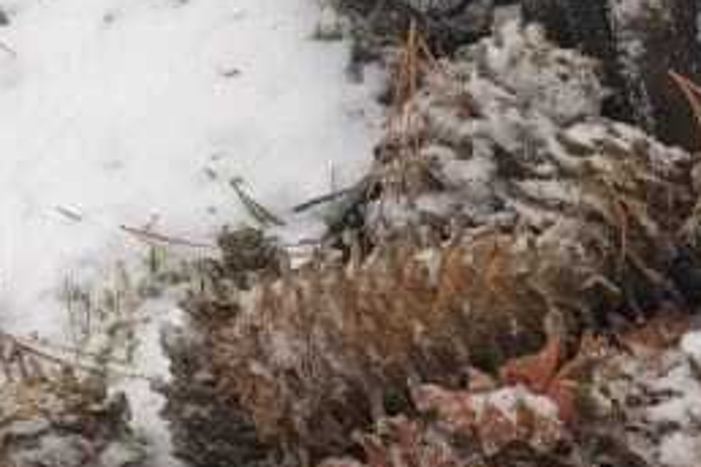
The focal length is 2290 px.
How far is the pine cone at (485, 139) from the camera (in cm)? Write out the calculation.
Edge pixels: (365, 229), (586, 57)
Real span: about 11.2 cm
Span in the image = sqrt((586 - 365)^2 + (229 - 57)^2) = 280 px
Depth = focal length * real span / span in the image = 2290 * 11.2 / 280 = 91.6 cm
